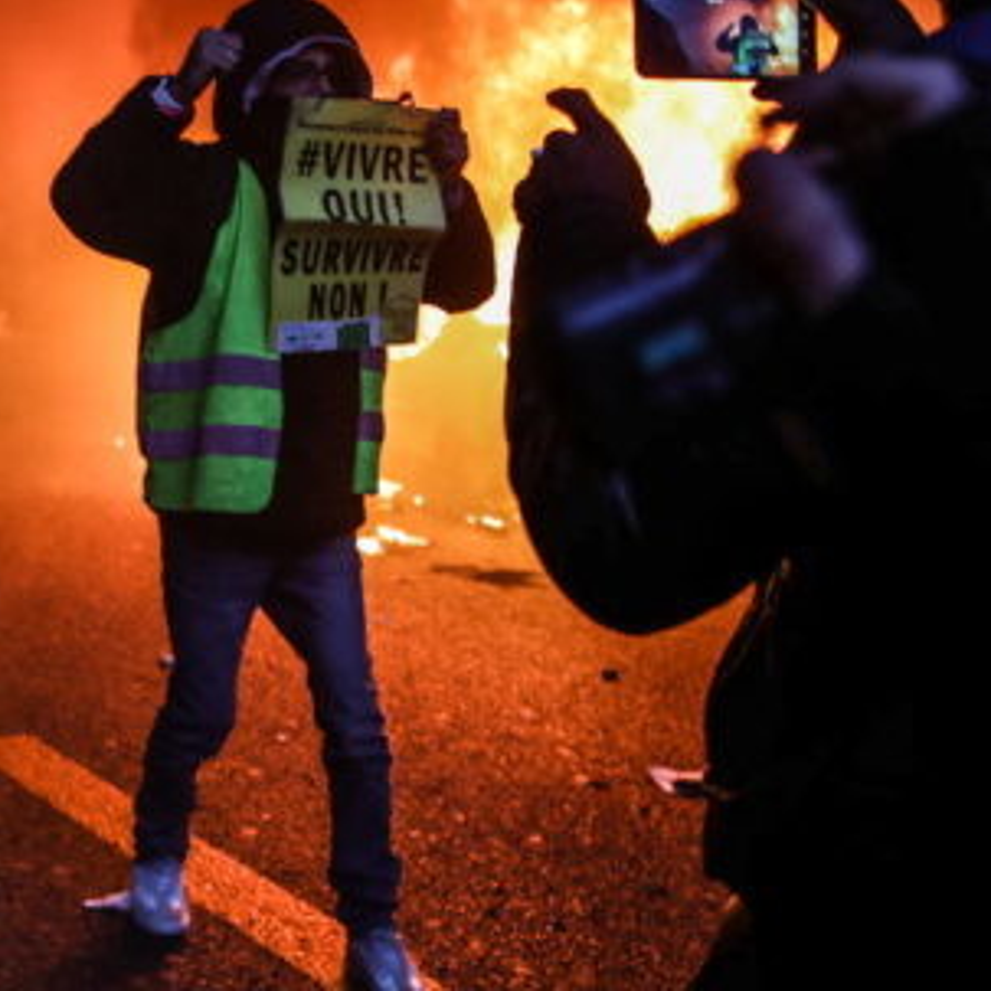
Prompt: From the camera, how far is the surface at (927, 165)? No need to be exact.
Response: From the lens, the surface at (927, 165) is about 3ft away.

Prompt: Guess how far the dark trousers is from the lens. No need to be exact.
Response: Seen from the camera, the dark trousers lies at a depth of 8ft.

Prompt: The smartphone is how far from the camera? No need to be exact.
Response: From the viewpoint of this photo, the smartphone is 5ft away.

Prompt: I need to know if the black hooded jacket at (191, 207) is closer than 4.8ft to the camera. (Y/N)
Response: N

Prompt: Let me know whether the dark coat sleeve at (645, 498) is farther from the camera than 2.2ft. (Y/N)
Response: Y

